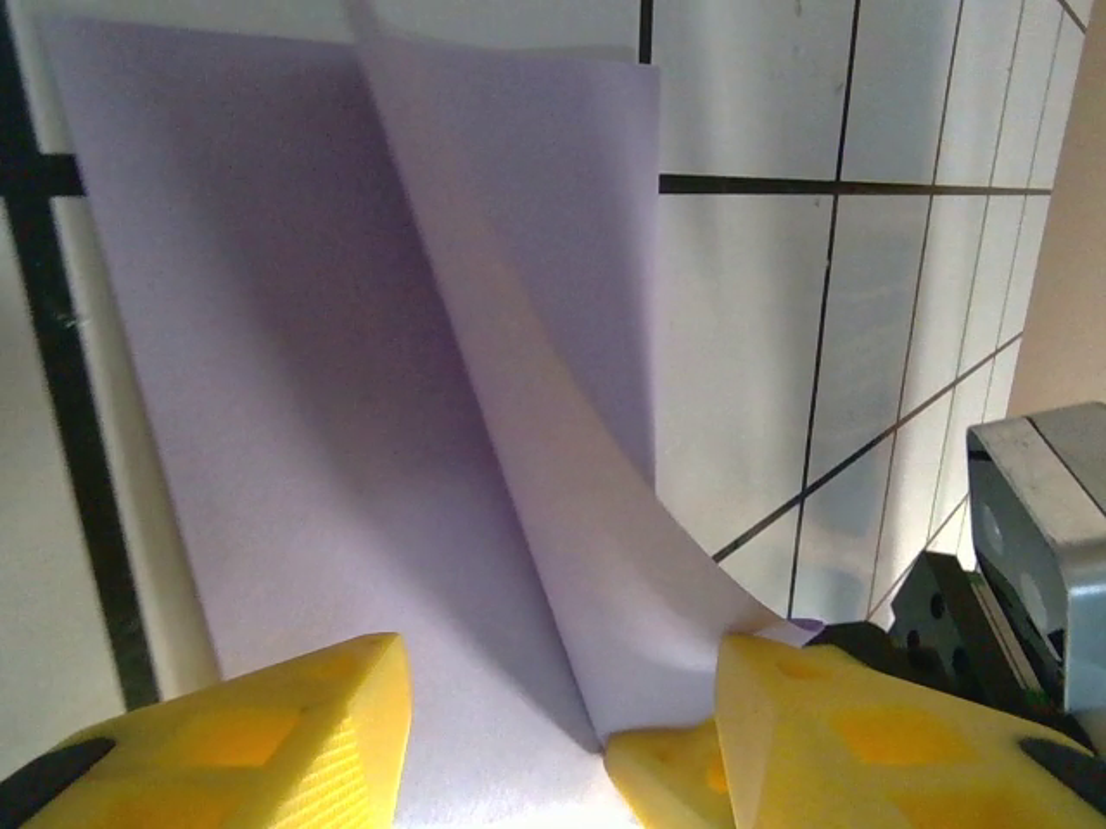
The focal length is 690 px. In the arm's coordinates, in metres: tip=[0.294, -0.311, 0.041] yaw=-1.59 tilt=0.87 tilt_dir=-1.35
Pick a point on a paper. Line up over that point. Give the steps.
Paper: at (324, 418)
Going straight down, the gripper lands at: (420, 592)
Gap right in the image ≈ -0.015 m
Gap up in the image ≈ 0.033 m
Image right, in the arm's axes = (cos(yaw), sin(yaw)) = (cos(-1.59), sin(-1.59)) = (-0.019, -1.000)
Image up, in the arm's axes = (-sin(yaw), cos(yaw)) = (1.000, -0.019)
Move = gap right × image right + gap up × image up = -0.015 × (-0.019, -1.000) + 0.033 × (1.000, -0.019) = (0.033, 0.014) m
Goal = tip + move = (0.294, -0.311) + (0.033, 0.014) = (0.327, -0.297) m
Length of the move = √(0.033² + 0.014²) = 0.036 m
Lined up before the move (within 0.02 m)? 0.036 ≥ 0.02, so no
